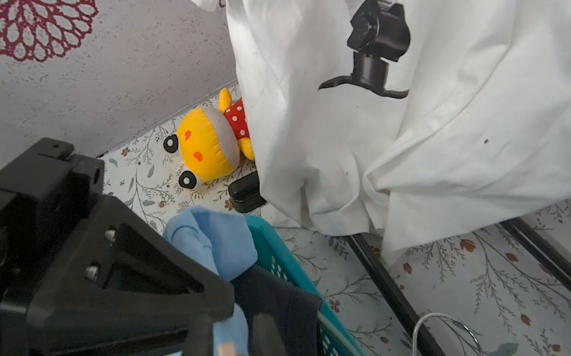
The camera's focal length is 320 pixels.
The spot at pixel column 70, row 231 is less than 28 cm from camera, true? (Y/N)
Y
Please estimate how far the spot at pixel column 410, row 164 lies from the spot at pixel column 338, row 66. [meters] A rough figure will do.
0.12 m
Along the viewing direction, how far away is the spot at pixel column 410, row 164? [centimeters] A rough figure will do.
36 cm
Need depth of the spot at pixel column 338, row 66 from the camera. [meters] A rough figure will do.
0.34 m
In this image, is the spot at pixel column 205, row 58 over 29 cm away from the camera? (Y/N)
Y
